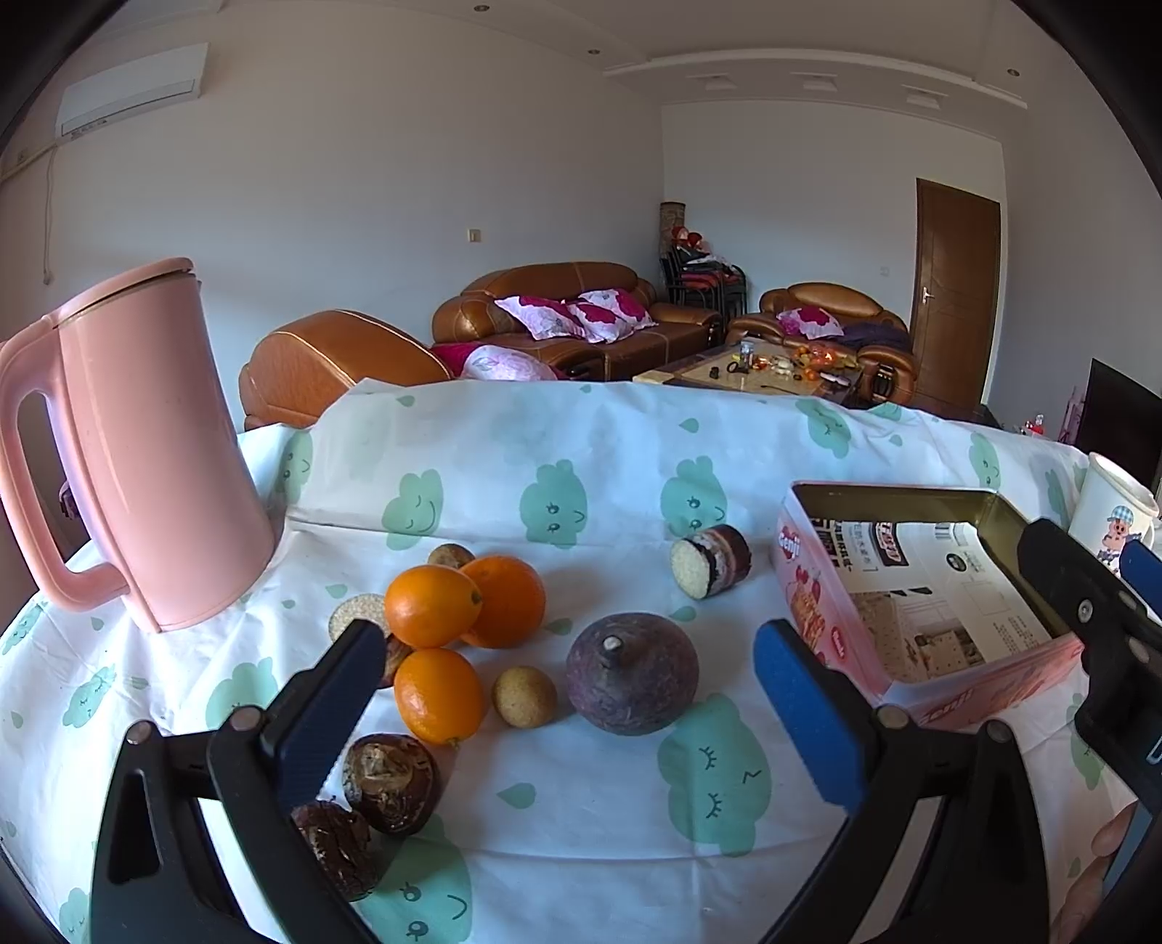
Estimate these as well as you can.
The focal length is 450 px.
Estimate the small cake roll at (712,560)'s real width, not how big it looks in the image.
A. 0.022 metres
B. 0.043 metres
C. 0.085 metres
B. 0.043 metres
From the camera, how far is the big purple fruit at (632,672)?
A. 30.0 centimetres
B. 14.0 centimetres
B. 14.0 centimetres
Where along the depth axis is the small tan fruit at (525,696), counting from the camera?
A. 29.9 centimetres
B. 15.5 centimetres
B. 15.5 centimetres
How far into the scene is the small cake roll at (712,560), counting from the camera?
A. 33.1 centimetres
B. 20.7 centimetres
B. 20.7 centimetres
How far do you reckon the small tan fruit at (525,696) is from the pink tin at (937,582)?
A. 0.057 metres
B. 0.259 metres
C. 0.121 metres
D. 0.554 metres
B. 0.259 metres
